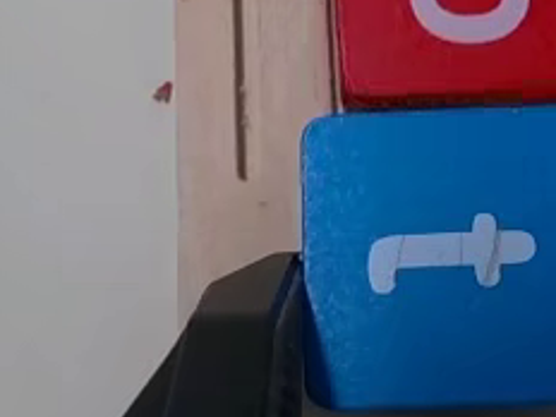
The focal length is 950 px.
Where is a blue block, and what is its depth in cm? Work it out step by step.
Position in the image: (451, 219)
Opposite edges: (451, 111), (460, 406)
Size in the image = √((460 − 451)² + (406 − 111)²) = 295 px
True size ≈ 3.1 cm
Distance = focal length × true size / size in the image = 950 × 3.1 / 295 = 10.0 cm
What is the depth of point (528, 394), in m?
0.090
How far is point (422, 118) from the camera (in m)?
0.101
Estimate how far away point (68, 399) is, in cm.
10.9
